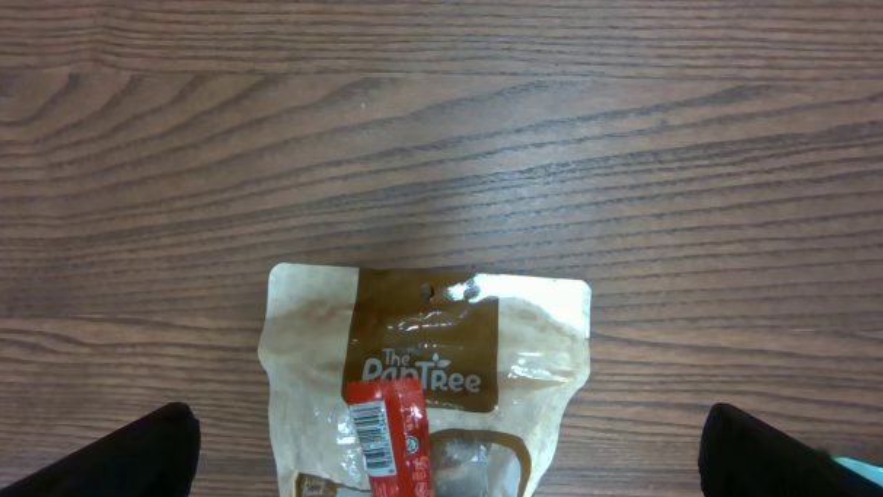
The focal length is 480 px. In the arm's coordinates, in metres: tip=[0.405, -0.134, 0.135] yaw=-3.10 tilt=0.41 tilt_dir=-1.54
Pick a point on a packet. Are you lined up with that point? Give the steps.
Packet: at (481, 334)
Going straight down, the gripper lands at: (439, 321)
Error right in the image ~ 0.020 m
Error up in the image ~ -0.005 m
Image right, in the arm's axes = (cos(yaw), sin(yaw)) = (cos(-3.10), sin(-3.10)) = (-0.999, -0.042)
Image up, in the arm's axes = (-sin(yaw), cos(yaw)) = (0.042, -0.999)
Move = error right * image right + error up * image up = 0.020 * (-0.999, -0.042) + (-0.005) * (0.042, -0.999) = (-0.020, 0.004) m
Target = tip + move = (0.405, -0.134) + (-0.020, 0.004) = (0.385, -0.130) m
Length of the move = sqrt((-0.020)**2 + 0.004**2) = 0.02040 m
Lined up (within 0.02 m)? 0.02040 >= 0.02, so no
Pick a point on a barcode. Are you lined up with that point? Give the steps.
Barcode: at (369, 413)
Going straight down, the gripper lands at: (439, 321)
Error right in the image ~ -0.030 m
Error up in the image ~ -0.036 m
Image right, in the arm's axes = (cos(yaw), sin(yaw)) = (cos(-3.10), sin(-3.10)) = (-0.999, -0.042)
Image up, in the arm's axes = (-sin(yaw), cos(yaw)) = (0.042, -0.999)
Move = error right * image right + error up * image up = -0.030 * (-0.999, -0.042) + (-0.036) * (0.042, -0.999) = (0.028, 0.037) m
Target = tip + move = (0.405, -0.134) + (0.028, 0.037) = (0.433, -0.097) m
Length of the move = sqrt(0.028**2 + 0.037**2) = 0.046 m
Lined up (within 0.02 m)? 0.046 >= 0.02, so no
